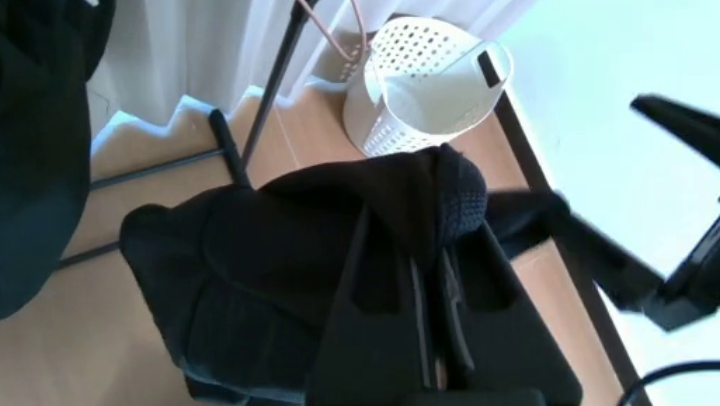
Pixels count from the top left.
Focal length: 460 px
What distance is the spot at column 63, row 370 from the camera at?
1.08 metres
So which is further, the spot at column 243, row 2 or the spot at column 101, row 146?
The spot at column 101, row 146
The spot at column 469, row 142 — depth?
1.68 metres
